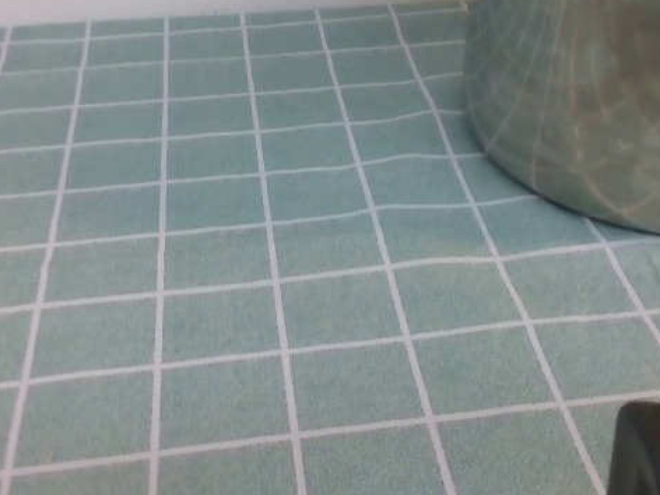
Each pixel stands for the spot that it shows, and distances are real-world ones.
Determine the distance from point (297, 474) to point (299, 306). Tell me briefly. Approximately 8.3 cm.
Quick one: point (297, 474) or point (49, 58), which is farther out from the camera? Tell me briefly. Point (49, 58) sits farther back.
How far is point (299, 449) from me, looking through this camera? Tell me briefly. The depth is 30.1 cm.
